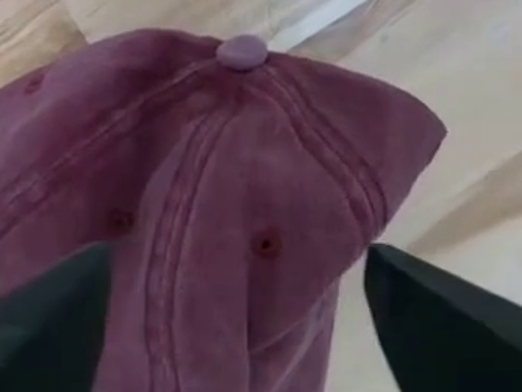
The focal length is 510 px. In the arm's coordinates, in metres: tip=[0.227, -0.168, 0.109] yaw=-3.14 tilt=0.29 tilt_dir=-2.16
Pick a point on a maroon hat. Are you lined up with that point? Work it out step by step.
Maroon hat: at (225, 155)
Where the gripper would land: (203, 232)
Gap right in the picture: about 0.008 m
Gap up in the picture: about 0.022 m
Picture right, in the arm's axes = (cos(yaw), sin(yaw)) = (cos(-3.14), sin(-3.14)) = (-1.000, -0.002)
Picture up, in the arm's axes = (-sin(yaw), cos(yaw)) = (0.002, -1.000)
Move = gap right * picture right + gap up * picture up = 0.008 * (-1.000, -0.002) + 0.022 * (0.002, -1.000) = (-0.008, -0.022) m
New position = tip + move = (0.227, -0.168) + (-0.008, -0.022) = (0.219, -0.190) m
Distance to move = sqrt((-0.008)^2 + (-0.022)^2) = 0.023 m
Lined up (within 0.02 m)? 0.023 >= 0.02, so no
